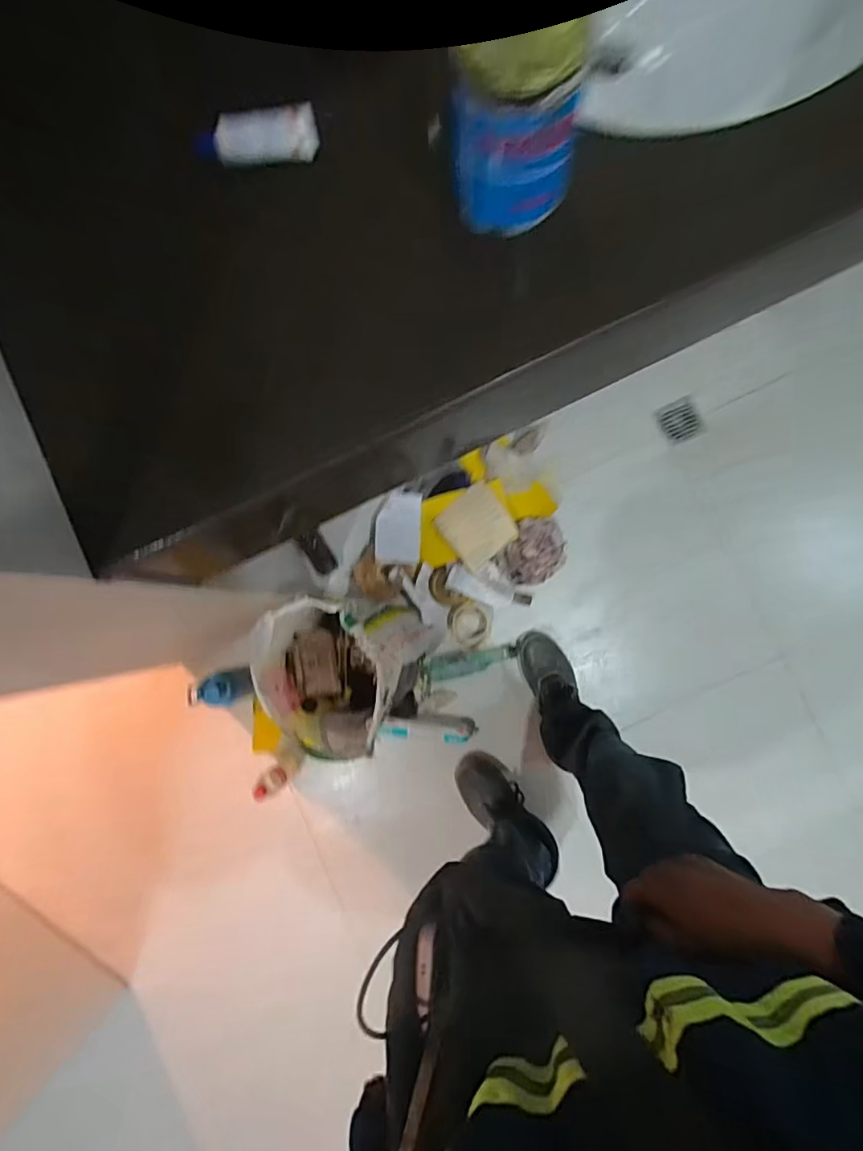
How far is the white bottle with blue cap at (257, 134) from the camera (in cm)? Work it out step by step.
Endpoints: (209, 146), (318, 130)
Physical span ≈ 10.7 cm
Apparent span = √((318 - 209)² + (146 - 130)²) = 110 px
Focal length ≈ 510 px
Distance from the camera = focal length × physical span / apparent span = 510 × 10.7 / 110 = 49.6 cm
